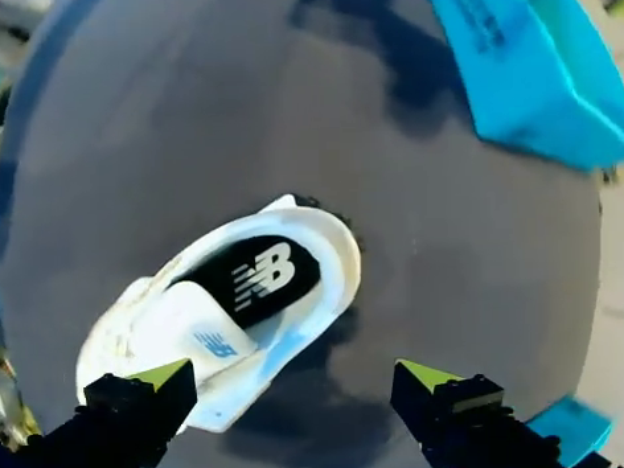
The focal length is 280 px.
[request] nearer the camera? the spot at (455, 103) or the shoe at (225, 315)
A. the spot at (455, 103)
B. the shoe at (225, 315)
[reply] B.
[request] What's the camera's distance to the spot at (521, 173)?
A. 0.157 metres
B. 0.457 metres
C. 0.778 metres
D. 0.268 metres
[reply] D.
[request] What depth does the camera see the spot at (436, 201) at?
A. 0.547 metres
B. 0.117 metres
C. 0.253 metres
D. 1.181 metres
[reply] C.
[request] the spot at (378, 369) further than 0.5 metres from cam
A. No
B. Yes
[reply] A.
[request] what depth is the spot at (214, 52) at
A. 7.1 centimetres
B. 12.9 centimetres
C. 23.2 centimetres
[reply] C.
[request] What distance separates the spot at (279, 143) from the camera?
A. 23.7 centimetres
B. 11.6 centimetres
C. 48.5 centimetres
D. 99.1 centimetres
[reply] A.
